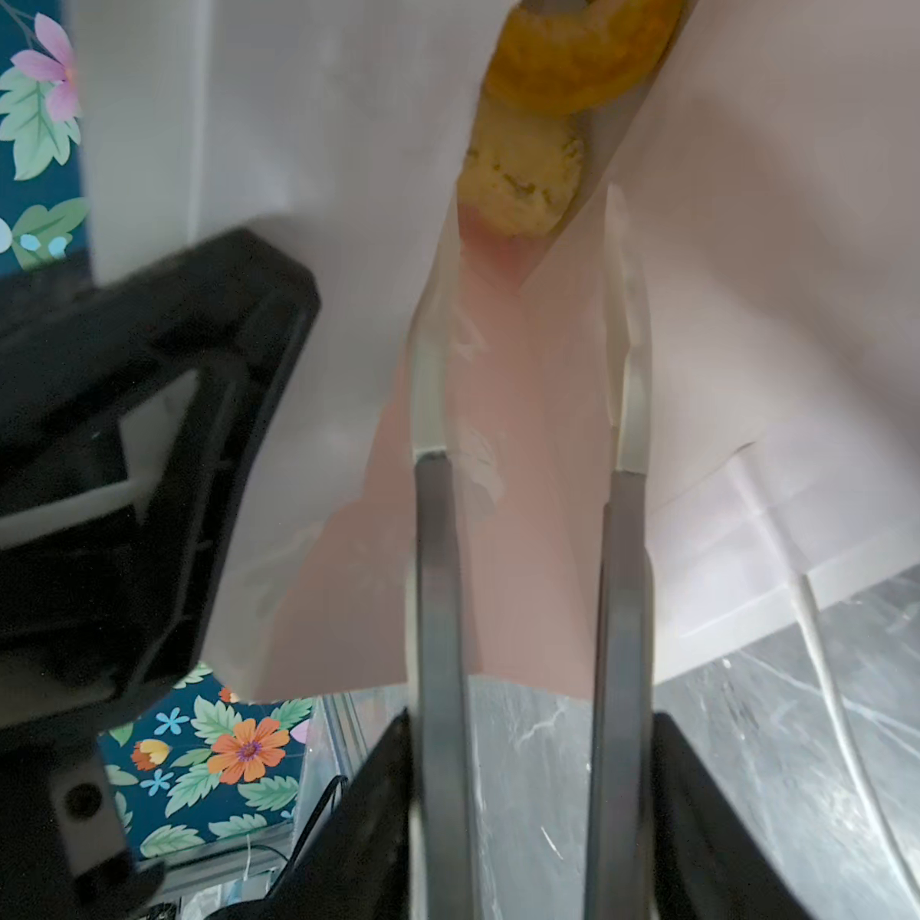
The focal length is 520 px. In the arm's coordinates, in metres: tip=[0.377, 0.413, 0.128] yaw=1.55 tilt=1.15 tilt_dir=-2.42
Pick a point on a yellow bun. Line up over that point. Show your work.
Yellow bun: at (528, 186)
Spot straight below the gripper: (830, 682)
Offset right in the image: about -0.063 m
Offset up in the image: about 0.178 m
Image right, in the arm's axes = (cos(yaw), sin(yaw)) = (cos(1.55), sin(1.55)) = (0.021, 1.000)
Image up, in the arm's axes = (-sin(yaw), cos(yaw)) = (-1.000, 0.021)
Move = offset right * image right + offset up * image up = -0.063 * (0.021, 1.000) + 0.178 * (-1.000, 0.021) = (-0.179, -0.059) m
Goal = tip + move = (0.377, 0.413) + (-0.179, -0.059) = (0.198, 0.354) m
Distance to move = sqrt((-0.179)^2 + (-0.059)^2) = 0.188 m
Lined up before the move (within 0.02 m)? 0.188 >= 0.02, so no
